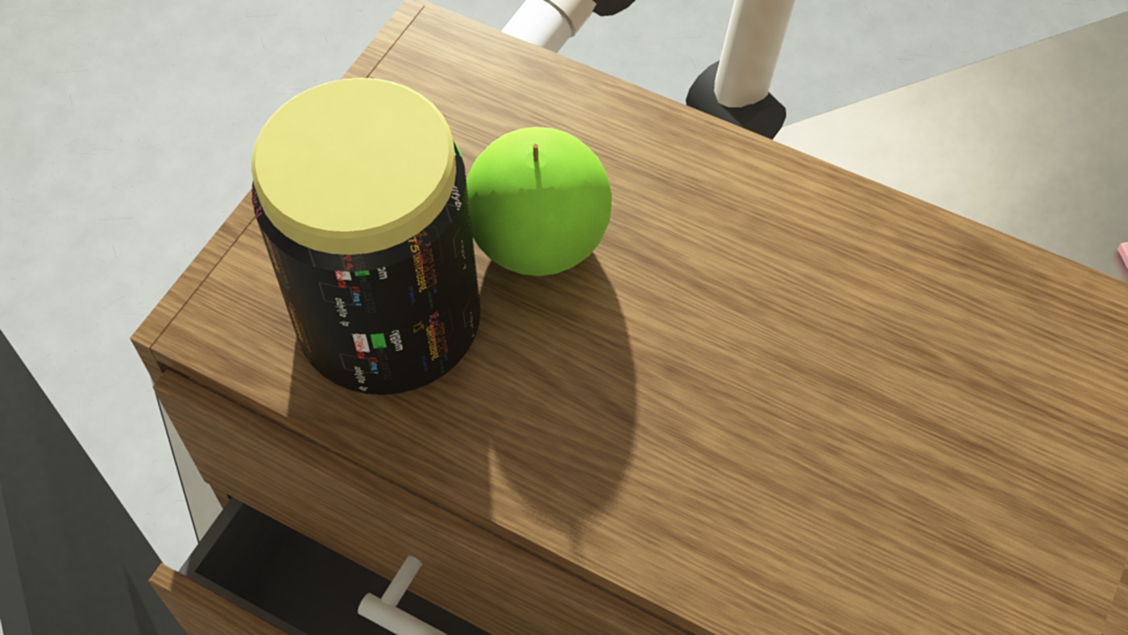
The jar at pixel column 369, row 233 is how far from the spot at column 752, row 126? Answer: I'd say 87.2 cm.
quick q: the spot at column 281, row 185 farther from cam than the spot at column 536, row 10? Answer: No.
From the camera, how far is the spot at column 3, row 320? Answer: The camera is 236.5 cm from the spot at column 3, row 320.
